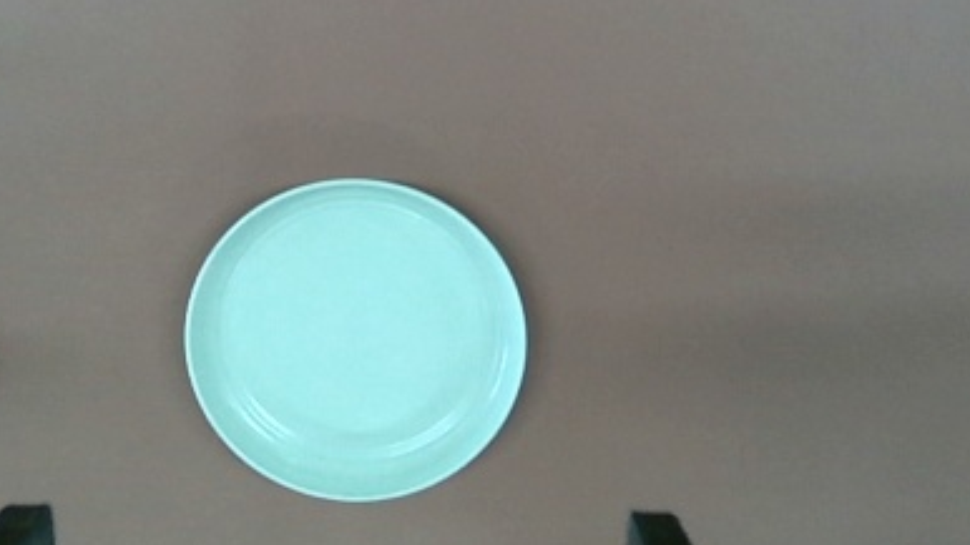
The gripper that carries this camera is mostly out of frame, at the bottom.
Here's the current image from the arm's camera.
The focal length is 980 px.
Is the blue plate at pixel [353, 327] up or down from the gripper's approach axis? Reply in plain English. It's down.
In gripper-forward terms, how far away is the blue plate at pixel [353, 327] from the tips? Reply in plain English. Approximately 0.413 m.
